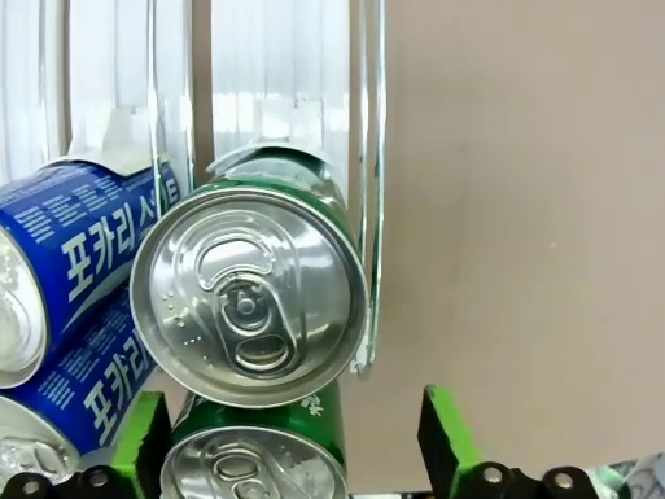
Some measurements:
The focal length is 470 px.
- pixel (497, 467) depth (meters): 0.097
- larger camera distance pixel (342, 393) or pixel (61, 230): pixel (342, 393)
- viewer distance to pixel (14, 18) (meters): 0.190
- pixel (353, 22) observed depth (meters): 0.208
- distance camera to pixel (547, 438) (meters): 0.293
